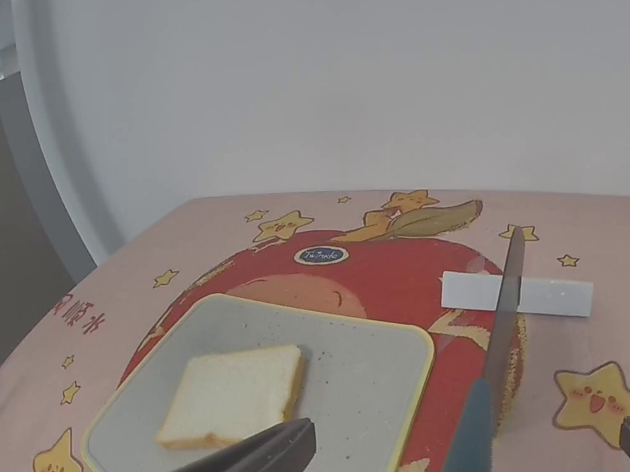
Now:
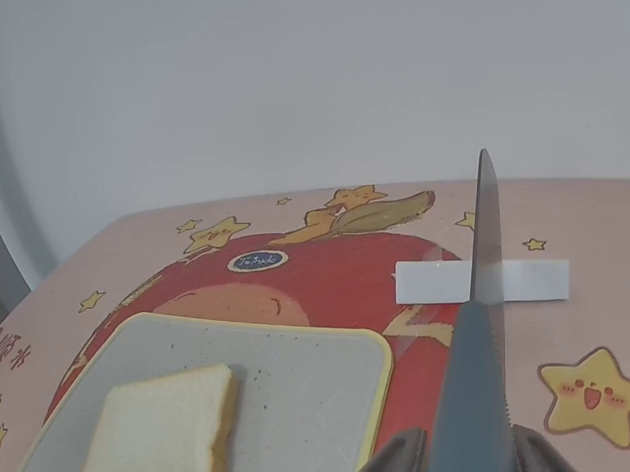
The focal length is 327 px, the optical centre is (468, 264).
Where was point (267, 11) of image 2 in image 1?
[334, 25]
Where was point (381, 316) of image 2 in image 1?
[428, 315]
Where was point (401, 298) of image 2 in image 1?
[445, 302]
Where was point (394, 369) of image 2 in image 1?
[435, 361]
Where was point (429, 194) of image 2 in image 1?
[477, 203]
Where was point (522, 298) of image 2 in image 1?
[549, 312]
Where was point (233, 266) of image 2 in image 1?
[298, 258]
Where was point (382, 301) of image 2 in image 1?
[429, 302]
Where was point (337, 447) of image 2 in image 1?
[384, 419]
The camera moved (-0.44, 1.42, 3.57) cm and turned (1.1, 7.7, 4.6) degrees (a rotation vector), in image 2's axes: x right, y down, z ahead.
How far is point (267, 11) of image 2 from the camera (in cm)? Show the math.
In image 1: (334, 25)
Lens distortion: too large to triangulate
Depth ≈ 28.7 cm
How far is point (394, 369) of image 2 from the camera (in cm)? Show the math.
In image 1: (435, 361)
Lens distortion: small
Corrected for the turn = (435, 361) rotated by (-1.1, -7.7, -4.6) degrees = (398, 374)
Shift in y = 374 - 369 = 5 px, too small to triangulate
Depth ≈ 18.0 cm
